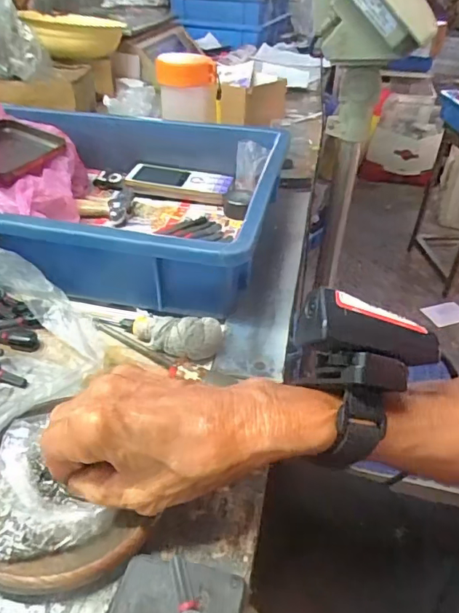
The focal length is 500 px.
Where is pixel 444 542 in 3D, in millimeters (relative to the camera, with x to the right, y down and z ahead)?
(150, 165, 344)

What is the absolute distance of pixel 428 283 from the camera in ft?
5.461

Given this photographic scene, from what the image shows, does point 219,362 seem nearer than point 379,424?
No

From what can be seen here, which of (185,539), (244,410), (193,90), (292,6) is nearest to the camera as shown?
(244,410)

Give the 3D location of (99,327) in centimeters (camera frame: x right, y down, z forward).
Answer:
(-10.4, 1.7, 40.0)

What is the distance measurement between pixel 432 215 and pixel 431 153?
305mm

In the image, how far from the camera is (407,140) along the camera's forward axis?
2.161 metres

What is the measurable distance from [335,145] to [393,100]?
65.38 inches

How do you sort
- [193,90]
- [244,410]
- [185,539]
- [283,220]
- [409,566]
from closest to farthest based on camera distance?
[244,410] < [185,539] < [409,566] < [283,220] < [193,90]

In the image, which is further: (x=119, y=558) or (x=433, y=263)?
(x=433, y=263)

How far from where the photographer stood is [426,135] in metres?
2.179

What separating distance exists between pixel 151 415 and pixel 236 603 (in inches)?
3.71

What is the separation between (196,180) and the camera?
0.580 m

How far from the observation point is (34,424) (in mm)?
275

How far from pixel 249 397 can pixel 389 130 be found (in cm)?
218.3

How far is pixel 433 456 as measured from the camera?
262 millimetres

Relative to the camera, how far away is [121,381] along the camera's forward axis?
24.0cm

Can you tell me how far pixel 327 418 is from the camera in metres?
0.241

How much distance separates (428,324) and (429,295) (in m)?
0.187

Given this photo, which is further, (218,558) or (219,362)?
(219,362)

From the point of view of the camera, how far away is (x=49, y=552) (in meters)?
0.244

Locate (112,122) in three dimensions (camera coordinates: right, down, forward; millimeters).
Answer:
(-138, -217, 591)

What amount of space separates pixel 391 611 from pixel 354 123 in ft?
2.099
